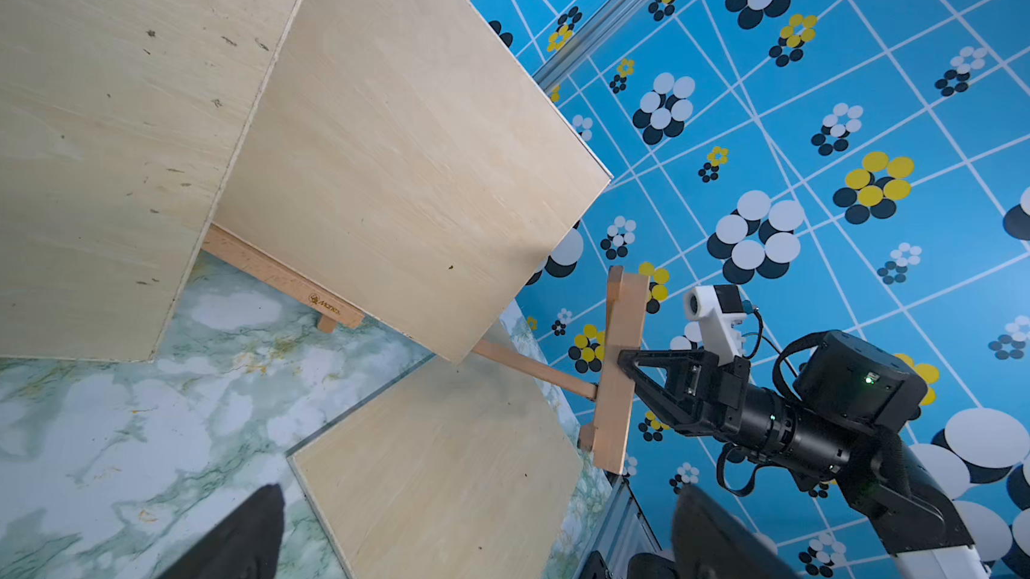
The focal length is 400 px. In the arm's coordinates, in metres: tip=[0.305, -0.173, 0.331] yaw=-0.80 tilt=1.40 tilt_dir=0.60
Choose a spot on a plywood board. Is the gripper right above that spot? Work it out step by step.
Plywood board: pixel (417, 177)
Spot straight below the gripper: below the picture
Gap right in the picture: about 0.026 m
Gap up in the picture: about 0.326 m
Picture right, in the arm's axes = (cos(yaw), sin(yaw)) = (cos(-0.80), sin(-0.80)) = (0.697, -0.717)
Picture up, in the arm's axes = (-sin(yaw), cos(yaw)) = (0.717, 0.697)
Move = gap right * picture right + gap up * picture up = 0.026 * (0.697, -0.717) + 0.326 * (0.717, 0.697) = (0.252, 0.209) m
Goal = tip + move = (0.305, -0.173) + (0.252, 0.209) = (0.557, 0.036) m
Distance to move = sqrt(0.252^2 + 0.209^2) = 0.327 m
Lined up (within 0.02 m)? 0.327 >= 0.02, so no
